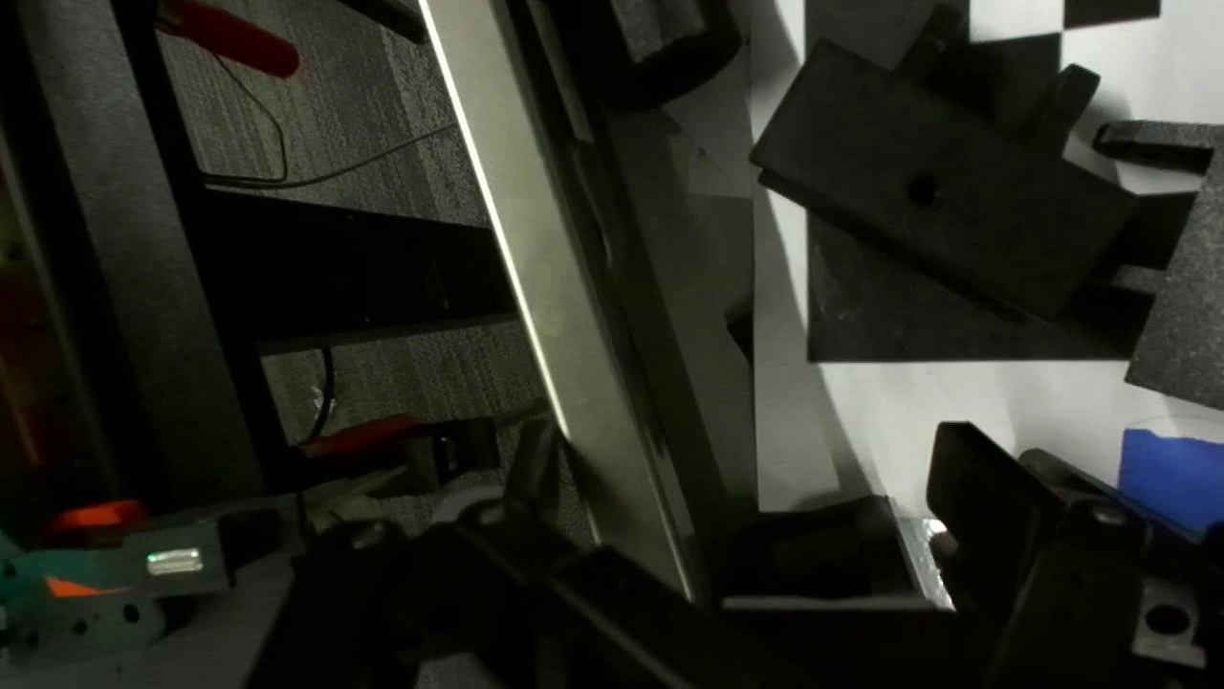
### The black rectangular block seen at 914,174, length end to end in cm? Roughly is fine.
7

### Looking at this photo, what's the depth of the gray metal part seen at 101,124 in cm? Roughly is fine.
24

